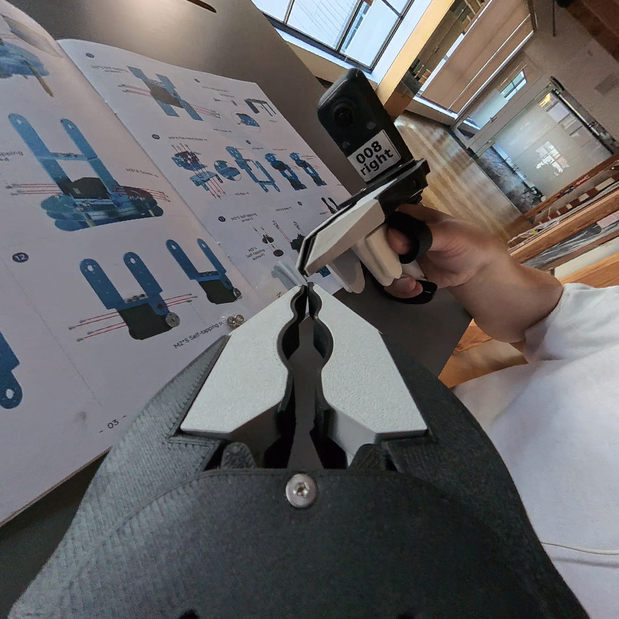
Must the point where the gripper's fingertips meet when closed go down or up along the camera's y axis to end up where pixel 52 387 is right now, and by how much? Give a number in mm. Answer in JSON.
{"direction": "down", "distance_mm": 47}

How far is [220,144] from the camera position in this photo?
9.64 inches

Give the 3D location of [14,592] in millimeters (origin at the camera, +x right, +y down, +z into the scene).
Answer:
(-94, 90, 83)

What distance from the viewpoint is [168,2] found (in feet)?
1.090

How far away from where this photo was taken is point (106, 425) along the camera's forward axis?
0.111 m

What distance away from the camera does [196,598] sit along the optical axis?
3.8cm

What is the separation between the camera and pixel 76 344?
0.118 metres

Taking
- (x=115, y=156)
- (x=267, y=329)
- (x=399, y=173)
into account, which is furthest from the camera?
(x=399, y=173)

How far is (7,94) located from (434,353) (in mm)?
355

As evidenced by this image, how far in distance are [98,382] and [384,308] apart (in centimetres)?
22.0

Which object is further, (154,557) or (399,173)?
(399,173)

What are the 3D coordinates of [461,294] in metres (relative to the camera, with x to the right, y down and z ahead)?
(0.173, -0.017, 0.296)

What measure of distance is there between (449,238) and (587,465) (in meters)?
0.170

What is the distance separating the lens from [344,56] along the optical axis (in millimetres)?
4422

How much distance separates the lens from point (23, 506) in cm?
9.1

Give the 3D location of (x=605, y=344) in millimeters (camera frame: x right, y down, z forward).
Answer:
(274, 33, 241)

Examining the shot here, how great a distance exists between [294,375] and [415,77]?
685.0 cm

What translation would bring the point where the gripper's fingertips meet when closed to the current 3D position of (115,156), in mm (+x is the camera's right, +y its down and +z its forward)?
(-124, -84, 14)

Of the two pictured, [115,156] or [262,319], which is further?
[115,156]

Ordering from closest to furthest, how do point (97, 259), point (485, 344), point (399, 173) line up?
point (97, 259)
point (399, 173)
point (485, 344)

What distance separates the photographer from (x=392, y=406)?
70mm

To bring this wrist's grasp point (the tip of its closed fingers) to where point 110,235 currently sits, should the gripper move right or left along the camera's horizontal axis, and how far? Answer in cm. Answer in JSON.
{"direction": "left", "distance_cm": 10.9}

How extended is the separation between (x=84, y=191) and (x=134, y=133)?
8.3cm

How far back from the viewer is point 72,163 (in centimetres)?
14.8

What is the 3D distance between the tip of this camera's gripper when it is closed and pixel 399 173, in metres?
0.120

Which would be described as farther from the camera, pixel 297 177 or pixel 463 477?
pixel 297 177

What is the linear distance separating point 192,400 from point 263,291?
4.76 inches
